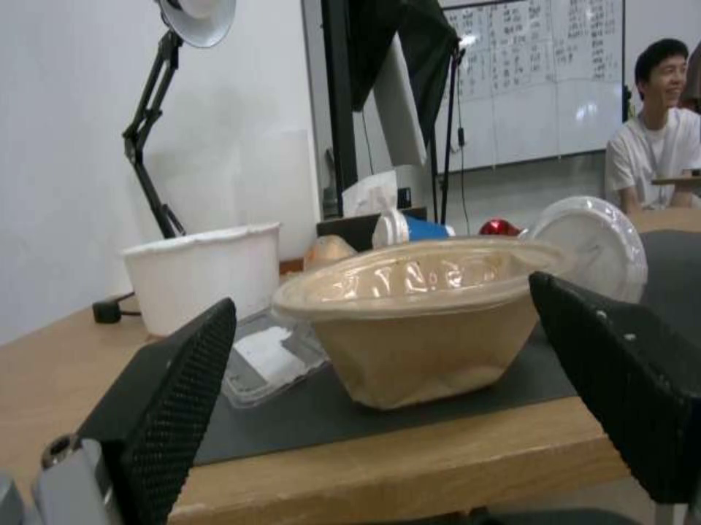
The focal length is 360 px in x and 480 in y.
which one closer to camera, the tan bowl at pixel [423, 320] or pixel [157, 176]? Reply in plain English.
The tan bowl at pixel [423, 320].
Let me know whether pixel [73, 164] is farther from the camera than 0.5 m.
Yes.
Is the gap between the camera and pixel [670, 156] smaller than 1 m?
No.
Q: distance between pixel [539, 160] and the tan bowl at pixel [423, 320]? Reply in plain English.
Best guess: 2.922 m.
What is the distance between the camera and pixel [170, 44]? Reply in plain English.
The camera is 0.580 m from pixel [170, 44].
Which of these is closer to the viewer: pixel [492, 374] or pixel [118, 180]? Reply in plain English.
Pixel [492, 374] is nearer the lens.
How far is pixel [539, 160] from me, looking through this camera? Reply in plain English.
Pixel [539, 160] sits about 2.698 m away.
